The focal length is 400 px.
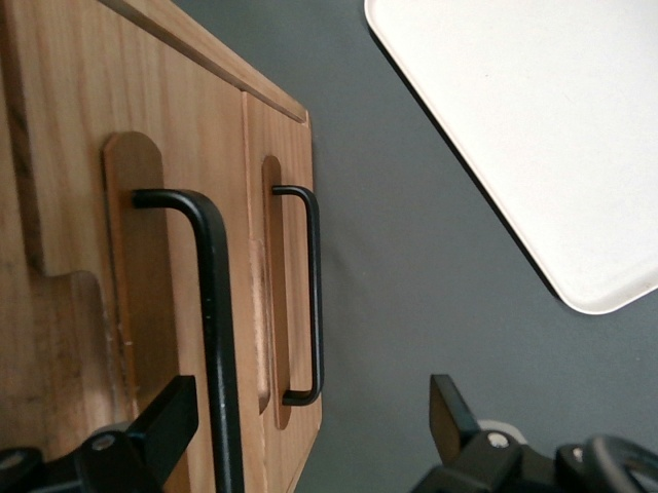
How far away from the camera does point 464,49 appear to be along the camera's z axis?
0.369 metres

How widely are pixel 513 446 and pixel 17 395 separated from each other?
0.417 ft

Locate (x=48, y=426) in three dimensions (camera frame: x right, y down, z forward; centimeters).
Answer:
(-8.2, 5.2, 11.3)

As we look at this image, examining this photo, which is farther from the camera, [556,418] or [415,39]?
[556,418]

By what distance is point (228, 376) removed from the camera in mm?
148

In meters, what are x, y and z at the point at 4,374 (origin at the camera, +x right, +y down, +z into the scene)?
(-0.085, 0.033, 0.101)

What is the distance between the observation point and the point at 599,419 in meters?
0.392

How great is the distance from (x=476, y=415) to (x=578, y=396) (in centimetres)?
10.1

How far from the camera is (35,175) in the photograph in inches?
4.32

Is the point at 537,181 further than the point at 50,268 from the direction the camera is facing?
Yes

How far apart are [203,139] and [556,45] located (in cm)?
33.4

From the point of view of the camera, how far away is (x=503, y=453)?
9.0 cm

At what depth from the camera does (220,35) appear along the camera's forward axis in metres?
0.414

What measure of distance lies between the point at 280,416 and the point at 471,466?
0.244 metres

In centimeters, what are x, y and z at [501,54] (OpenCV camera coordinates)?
(15.5, -17.8, 36.3)

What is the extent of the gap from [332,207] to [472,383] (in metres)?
0.236

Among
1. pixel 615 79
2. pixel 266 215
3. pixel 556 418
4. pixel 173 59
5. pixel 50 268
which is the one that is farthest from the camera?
pixel 556 418

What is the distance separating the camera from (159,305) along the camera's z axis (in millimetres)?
158

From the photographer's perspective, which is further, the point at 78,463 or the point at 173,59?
the point at 173,59

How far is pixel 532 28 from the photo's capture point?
0.356m

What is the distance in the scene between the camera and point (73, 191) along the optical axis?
122 millimetres

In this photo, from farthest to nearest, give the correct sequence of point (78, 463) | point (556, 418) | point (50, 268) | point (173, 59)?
point (556, 418) → point (173, 59) → point (50, 268) → point (78, 463)

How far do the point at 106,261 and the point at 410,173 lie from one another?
0.314 metres
